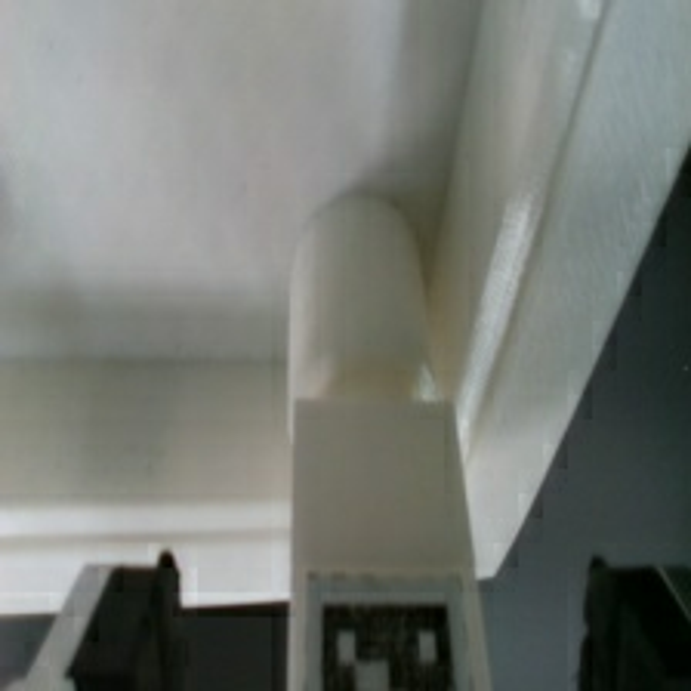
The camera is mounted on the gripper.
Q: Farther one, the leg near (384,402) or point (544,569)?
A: point (544,569)
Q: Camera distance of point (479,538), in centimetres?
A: 13.6 centimetres
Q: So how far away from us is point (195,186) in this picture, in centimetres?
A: 10.9 centimetres
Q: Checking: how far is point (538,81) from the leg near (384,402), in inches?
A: 1.6 inches
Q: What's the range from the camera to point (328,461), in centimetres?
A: 8.8 centimetres
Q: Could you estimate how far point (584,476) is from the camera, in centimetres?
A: 18.3 centimetres
